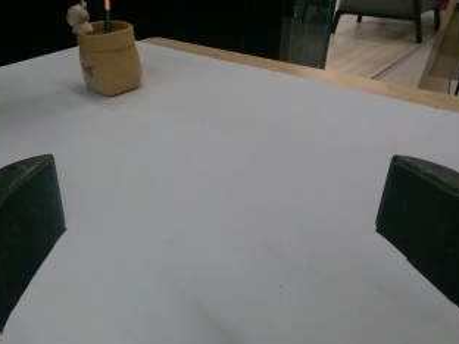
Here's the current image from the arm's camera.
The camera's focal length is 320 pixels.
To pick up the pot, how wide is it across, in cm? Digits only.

7.2

